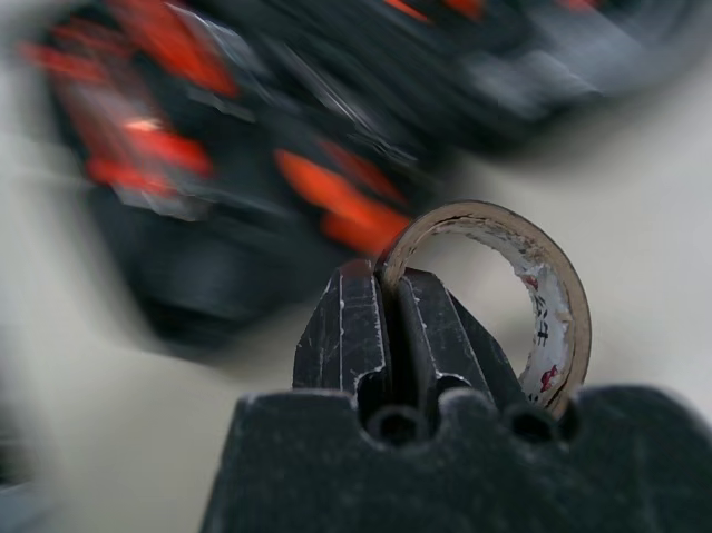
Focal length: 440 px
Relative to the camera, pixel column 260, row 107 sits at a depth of 0.205 m.
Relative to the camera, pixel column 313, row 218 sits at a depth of 0.172 m.
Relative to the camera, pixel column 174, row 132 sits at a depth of 0.204 m.
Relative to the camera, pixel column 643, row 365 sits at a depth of 0.140 m.
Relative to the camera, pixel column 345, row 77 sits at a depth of 0.206 m.
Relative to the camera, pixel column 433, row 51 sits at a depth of 0.201 m.
